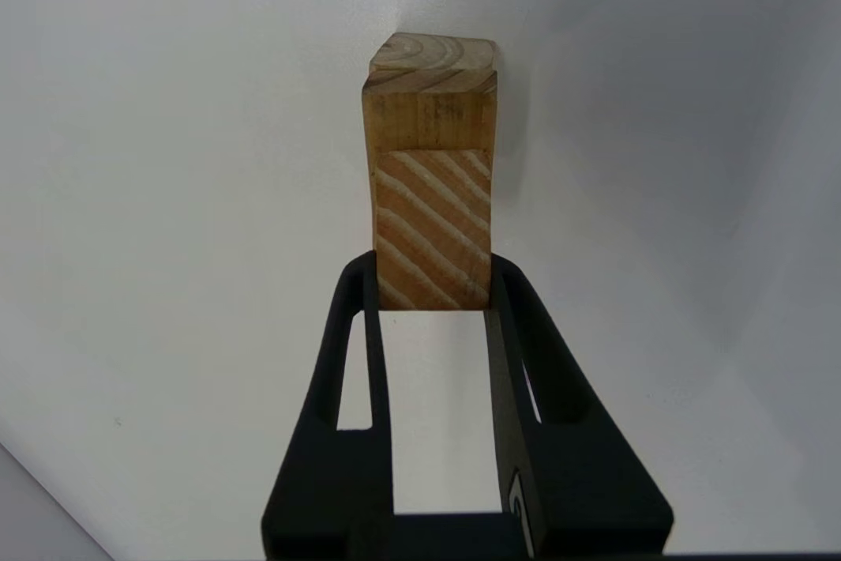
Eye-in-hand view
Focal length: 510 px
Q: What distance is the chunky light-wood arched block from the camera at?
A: It's about 10.3 cm away.
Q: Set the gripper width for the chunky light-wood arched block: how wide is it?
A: I'd put it at 2.4 cm.
